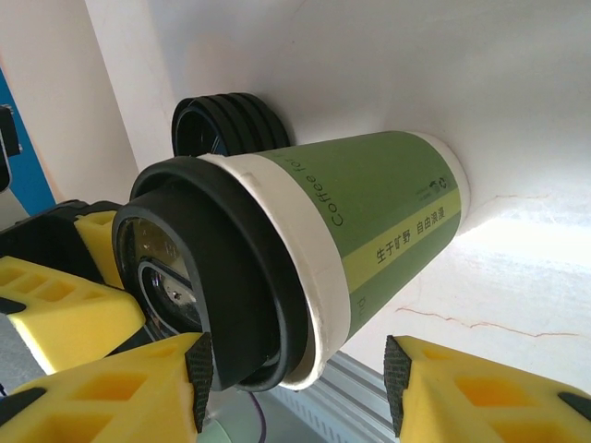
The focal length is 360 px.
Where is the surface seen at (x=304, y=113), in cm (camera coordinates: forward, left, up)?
(23.4, -0.7, 7.0)

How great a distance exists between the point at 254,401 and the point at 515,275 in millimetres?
440

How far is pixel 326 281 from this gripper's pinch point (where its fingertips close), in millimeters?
20

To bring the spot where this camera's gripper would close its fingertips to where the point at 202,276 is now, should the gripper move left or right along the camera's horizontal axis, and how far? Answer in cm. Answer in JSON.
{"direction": "left", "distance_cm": 2.5}

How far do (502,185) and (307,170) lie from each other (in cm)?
9.3

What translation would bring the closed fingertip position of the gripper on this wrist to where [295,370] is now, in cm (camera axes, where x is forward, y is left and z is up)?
(1.8, 0.1, -1.3)

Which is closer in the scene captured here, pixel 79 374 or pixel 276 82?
pixel 79 374

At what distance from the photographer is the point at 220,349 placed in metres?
0.095

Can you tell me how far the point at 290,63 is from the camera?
228mm

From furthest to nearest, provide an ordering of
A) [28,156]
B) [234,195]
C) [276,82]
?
[28,156] → [276,82] → [234,195]

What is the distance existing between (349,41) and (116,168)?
579mm

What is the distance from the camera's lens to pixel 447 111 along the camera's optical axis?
16.0cm

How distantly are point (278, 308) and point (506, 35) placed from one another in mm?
129

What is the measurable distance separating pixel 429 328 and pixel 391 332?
0.033m

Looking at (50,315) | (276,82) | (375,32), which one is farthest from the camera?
(276,82)

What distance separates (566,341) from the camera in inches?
6.03

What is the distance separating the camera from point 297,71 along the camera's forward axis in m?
0.225

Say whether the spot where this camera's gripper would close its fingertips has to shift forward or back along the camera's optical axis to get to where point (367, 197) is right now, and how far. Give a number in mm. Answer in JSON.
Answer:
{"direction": "forward", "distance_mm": 25}

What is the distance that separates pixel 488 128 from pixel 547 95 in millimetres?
24

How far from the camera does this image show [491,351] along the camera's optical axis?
18.4cm

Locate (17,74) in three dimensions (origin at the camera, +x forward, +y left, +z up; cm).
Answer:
(55.0, 42.3, 22.5)

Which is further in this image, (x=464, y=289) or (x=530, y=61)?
(x=464, y=289)

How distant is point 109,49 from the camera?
506 millimetres

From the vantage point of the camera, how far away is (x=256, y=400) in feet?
1.654

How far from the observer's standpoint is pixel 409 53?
0.164 meters

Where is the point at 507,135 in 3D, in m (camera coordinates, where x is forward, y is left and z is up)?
(0.144, -0.085, 0.035)
